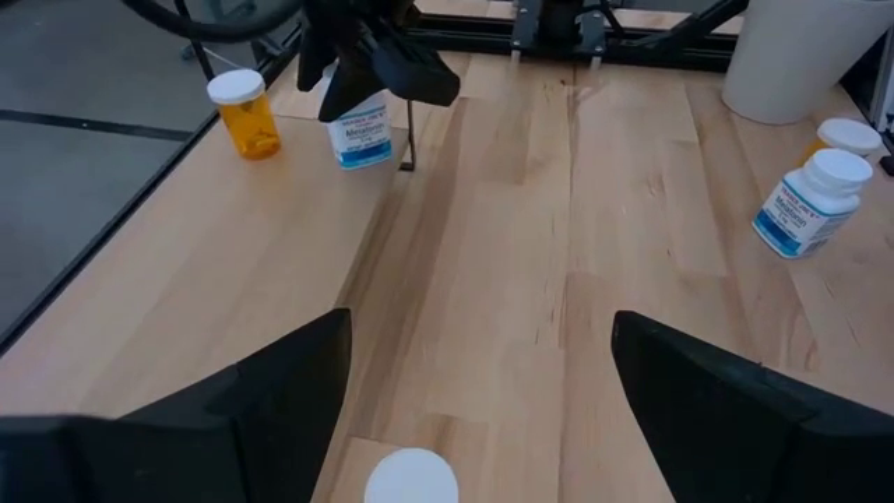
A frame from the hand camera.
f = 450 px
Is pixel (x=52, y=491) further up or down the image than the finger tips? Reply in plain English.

In the image, pixel (x=52, y=491) appears further down.

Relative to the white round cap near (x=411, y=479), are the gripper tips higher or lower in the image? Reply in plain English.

The gripper tips are higher in the image.

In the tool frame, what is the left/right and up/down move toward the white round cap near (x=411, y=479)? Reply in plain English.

For a straight-on approach to the white round cap near (x=411, y=479), shift the end effector 2.9 centimetres to the left and 12.3 centimetres down.

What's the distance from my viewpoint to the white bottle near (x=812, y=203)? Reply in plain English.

The white bottle near (x=812, y=203) appears at a camera distance of 35.1 centimetres.

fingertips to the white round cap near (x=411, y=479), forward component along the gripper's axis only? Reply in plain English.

The forward offset of the white round cap near (x=411, y=479) from the gripper's fingertips along the approach axis is 7.3 centimetres.

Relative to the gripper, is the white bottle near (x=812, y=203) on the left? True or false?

False.

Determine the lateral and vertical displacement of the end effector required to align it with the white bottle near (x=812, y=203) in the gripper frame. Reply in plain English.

The sideways and vertical offset from the gripper's axis to the white bottle near (x=812, y=203) is 27.4 centimetres to the right and 2.6 centimetres down.

